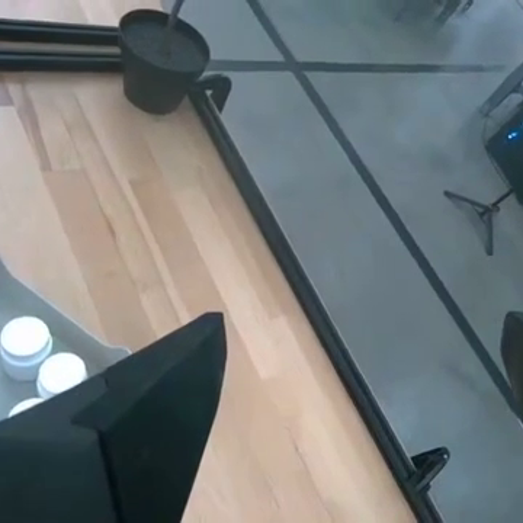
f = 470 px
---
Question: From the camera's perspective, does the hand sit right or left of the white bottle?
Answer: right

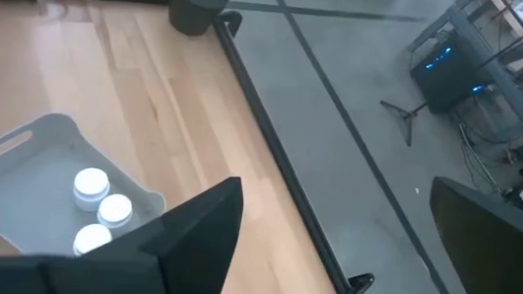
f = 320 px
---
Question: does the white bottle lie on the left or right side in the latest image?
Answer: left

